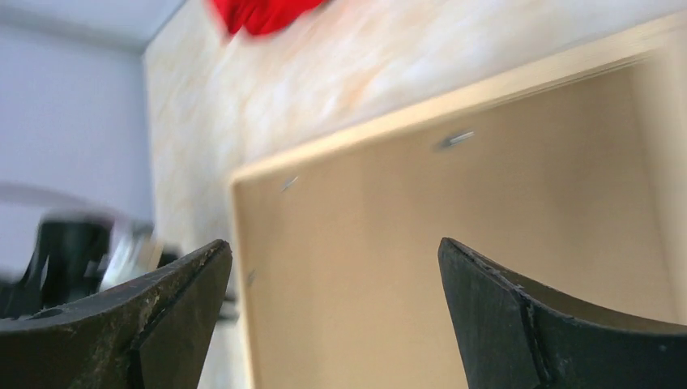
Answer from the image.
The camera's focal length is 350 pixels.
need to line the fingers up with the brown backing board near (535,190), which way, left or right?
right
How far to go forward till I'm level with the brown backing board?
0.064 m
